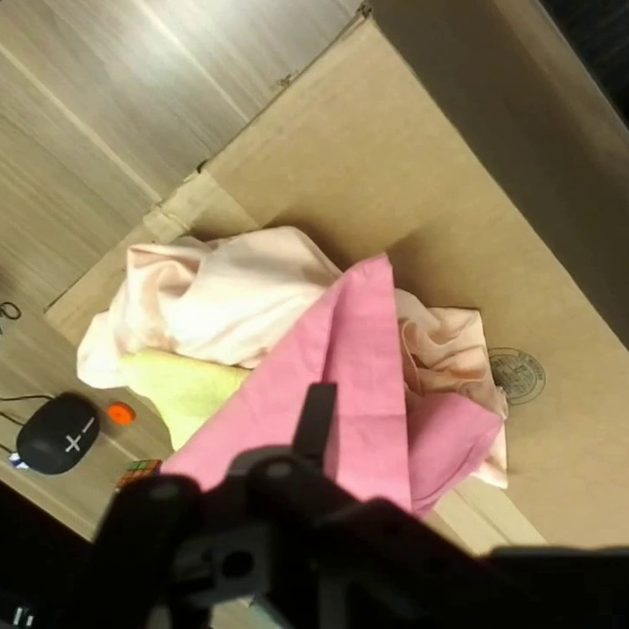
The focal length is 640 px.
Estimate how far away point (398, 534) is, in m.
0.09
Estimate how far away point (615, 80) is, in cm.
123.9
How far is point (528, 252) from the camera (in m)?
0.37
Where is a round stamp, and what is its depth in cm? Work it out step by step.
Pixel: (519, 376)
Opposite edges: (494, 380), (541, 364)
Size in pixels = √((541 − 494)² + (380 − 364)²) = 50 px
Physical size ≈ 3.3 cm
Depth = focal length × physical size / size in pixels = 640 × 3.3 / 50 = 42.2 cm
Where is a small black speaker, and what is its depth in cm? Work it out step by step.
Pixel: (58, 433)
Opposite edges: (34, 413), (85, 455)
Size in pixels = √((85 − 34)² + (455 − 413)²) = 66 px
Physical size ≈ 9.6 cm
Depth = focal length × physical size / size in pixels = 640 × 9.6 / 66 = 93.1 cm
